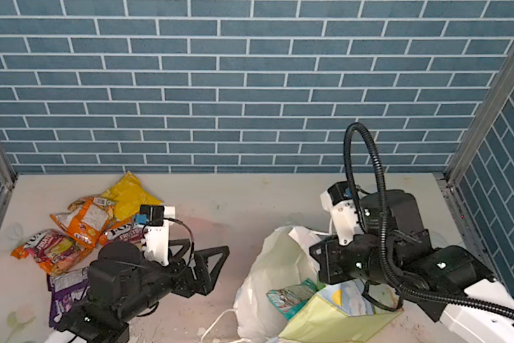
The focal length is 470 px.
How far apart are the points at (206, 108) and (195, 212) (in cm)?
25.5
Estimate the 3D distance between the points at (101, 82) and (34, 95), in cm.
16.6
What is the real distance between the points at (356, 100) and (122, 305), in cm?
76.2
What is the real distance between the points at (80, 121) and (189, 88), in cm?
28.9
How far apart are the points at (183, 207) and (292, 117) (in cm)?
34.8
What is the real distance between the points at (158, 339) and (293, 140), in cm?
59.7
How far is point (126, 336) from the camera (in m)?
0.645
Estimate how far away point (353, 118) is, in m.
1.155
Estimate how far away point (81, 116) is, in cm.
115.0
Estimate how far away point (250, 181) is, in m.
1.248
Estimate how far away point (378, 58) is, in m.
1.026
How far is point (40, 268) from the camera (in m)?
1.019
